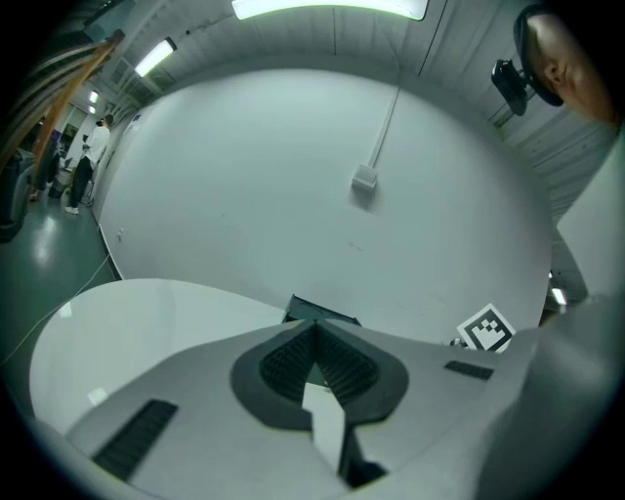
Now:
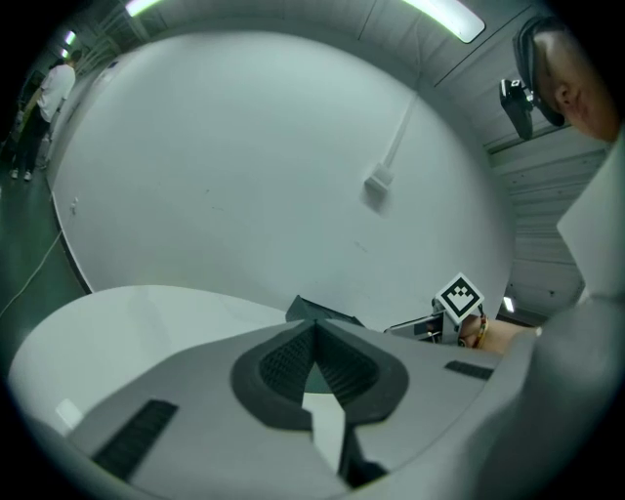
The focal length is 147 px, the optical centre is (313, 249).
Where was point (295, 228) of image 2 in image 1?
[290, 235]
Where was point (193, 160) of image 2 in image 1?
[211, 192]
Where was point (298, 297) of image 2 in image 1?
[293, 296]
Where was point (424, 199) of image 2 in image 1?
[422, 189]
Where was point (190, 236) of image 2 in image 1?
[211, 250]
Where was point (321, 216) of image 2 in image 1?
[312, 222]
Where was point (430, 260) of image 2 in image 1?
[441, 253]
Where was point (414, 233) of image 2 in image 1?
[415, 226]
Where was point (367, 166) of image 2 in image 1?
[352, 169]
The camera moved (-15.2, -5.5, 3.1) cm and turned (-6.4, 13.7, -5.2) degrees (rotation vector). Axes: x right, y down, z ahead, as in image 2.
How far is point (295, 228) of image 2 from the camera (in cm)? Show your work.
In image 1: (290, 235)
Lens distortion: small
With the camera's turn undone = (290, 235) rotated by (6.4, -13.7, 5.2) degrees = (253, 213)
Shift in x = 253 − 295 = -42 px
Pixels from centre = 253 − 313 = -60 px
Depth = (focal length × move right − pixels from centre × move ahead) / shift = (147 × (-15.2) − (-60) × 3.1) / (-42) = (-2234.4 − (-186)) / (-42) = -2048.4 / (-42) = 48.8 cm
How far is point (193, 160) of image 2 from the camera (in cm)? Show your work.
In image 1: (211, 192)
Lens distortion: too large to triangulate
Depth ≈ 41.3 cm
